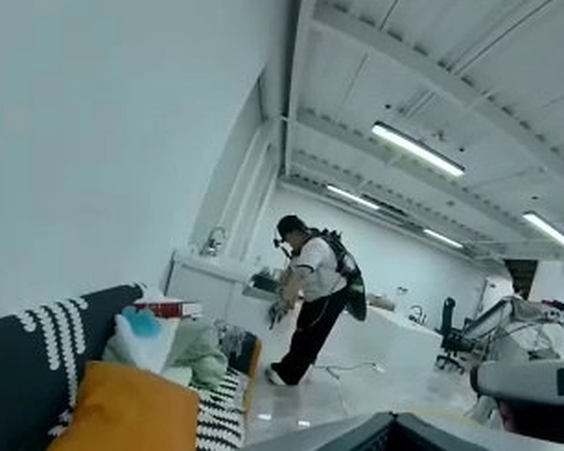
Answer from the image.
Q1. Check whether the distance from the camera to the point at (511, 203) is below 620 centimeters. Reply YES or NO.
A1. YES

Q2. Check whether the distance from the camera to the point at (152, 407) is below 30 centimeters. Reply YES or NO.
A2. NO

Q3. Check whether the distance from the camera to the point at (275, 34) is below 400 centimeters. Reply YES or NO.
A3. YES

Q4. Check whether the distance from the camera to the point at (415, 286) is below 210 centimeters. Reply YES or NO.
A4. NO

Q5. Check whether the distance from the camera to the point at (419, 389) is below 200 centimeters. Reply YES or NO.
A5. NO

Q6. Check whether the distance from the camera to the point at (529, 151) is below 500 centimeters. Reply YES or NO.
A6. YES

